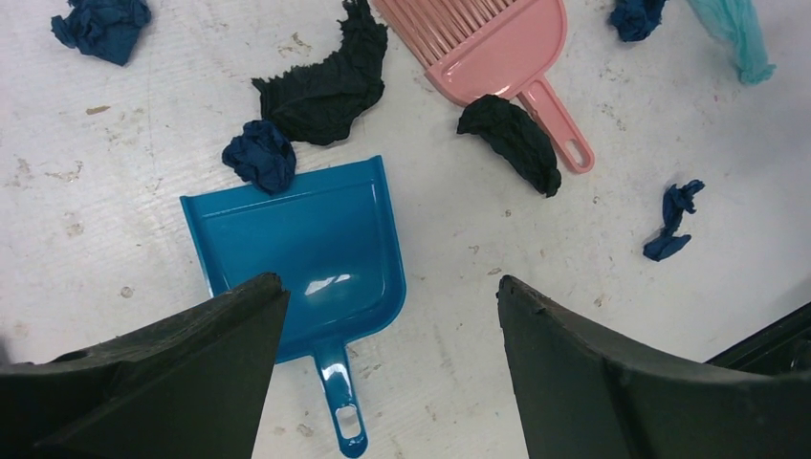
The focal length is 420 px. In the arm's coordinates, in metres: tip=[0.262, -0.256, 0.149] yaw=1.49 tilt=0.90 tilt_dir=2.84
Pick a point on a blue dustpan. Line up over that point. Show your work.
Blue dustpan: pixel (311, 233)
Where the gripper would land: (343, 257)
Error right in the picture ≈ -0.021 m
Error up in the picture ≈ 0.015 m
Picture right, in the arm's axes = (cos(yaw), sin(yaw)) = (cos(1.49), sin(1.49)) = (0.081, 0.997)
Picture up, in the arm's axes = (-sin(yaw), cos(yaw)) = (-0.997, 0.081)
Move = error right * picture right + error up * picture up = -0.021 * (0.081, 0.997) + 0.015 * (-0.997, 0.081) = (-0.017, -0.020) m
Target = tip + move = (0.262, -0.256) + (-0.017, -0.020) = (0.245, -0.276) m
Distance to move = sqrt((-0.017)^2 + (-0.020)^2) = 0.026 m
Lined up before the move (within 0.02 m)? 0.026 >= 0.02, so no
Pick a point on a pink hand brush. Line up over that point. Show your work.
Pink hand brush: pixel (485, 43)
Where the gripper would land: (343, 257)
Error right in the picture ≈ 0.099 m
Error up in the picture ≈ 0.152 m
Picture right, in the arm's axes = (cos(yaw), sin(yaw)) = (cos(1.49), sin(1.49)) = (0.081, 0.997)
Picture up, in the arm's axes = (-sin(yaw), cos(yaw)) = (-0.997, 0.081)
Move = error right * picture right + error up * picture up = 0.099 * (0.081, 0.997) + 0.152 * (-0.997, 0.081) = (-0.144, 0.111) m
Target = tip + move = (0.262, -0.256) + (-0.144, 0.111) = (0.118, -0.145) m
Distance to move = sqrt((-0.144)^2 + 0.111^2) = 0.182 m
Lined up before the move (within 0.02 m)? 0.182 >= 0.02, so no
